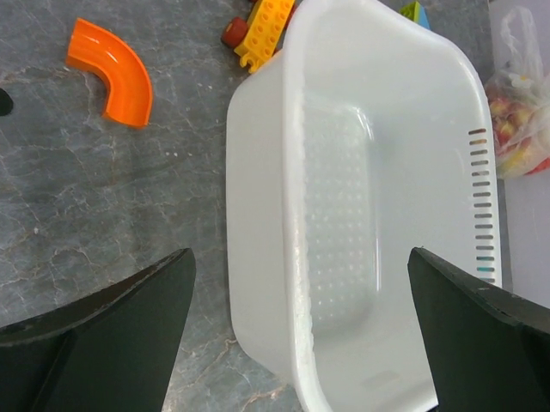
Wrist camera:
Input: Give me the depth of point (105, 268). Use a full sentence.
Output: The depth at point (105, 268) is 30.4 cm.
Input: how far away is point (420, 388) from the camera in this shot
Use a full sentence.
Output: In camera coordinates, point (420, 388) has a depth of 32.2 cm.
Input: Where in the image can you see a white basin? Don't guess: give 'missing' if it isn't shown.
Output: (296, 215)
